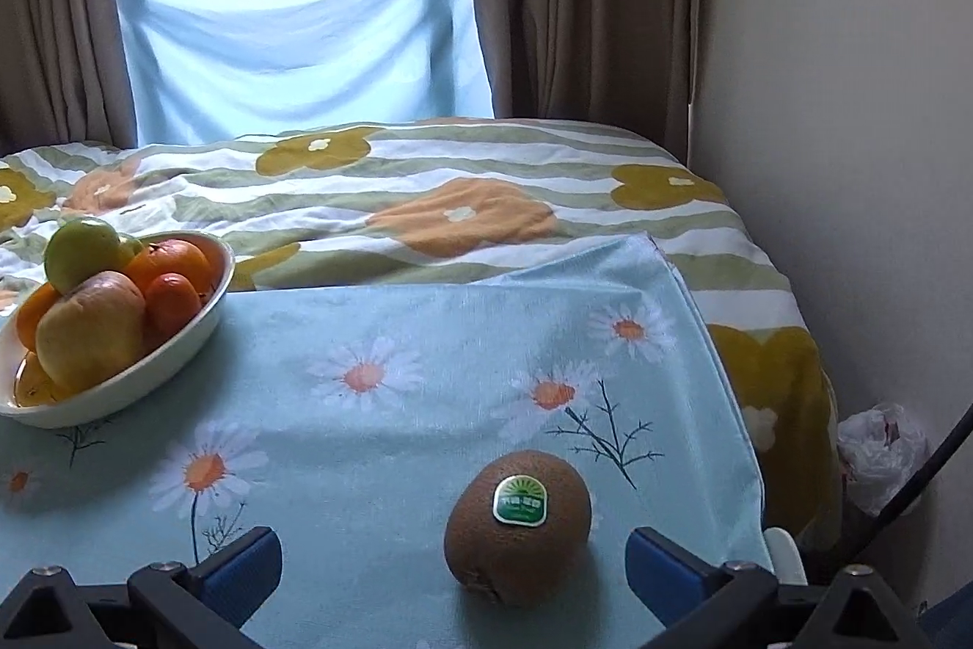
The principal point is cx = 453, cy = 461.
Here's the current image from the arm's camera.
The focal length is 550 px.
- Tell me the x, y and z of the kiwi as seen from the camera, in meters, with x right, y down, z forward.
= (0.023, 0.041, 0.180)
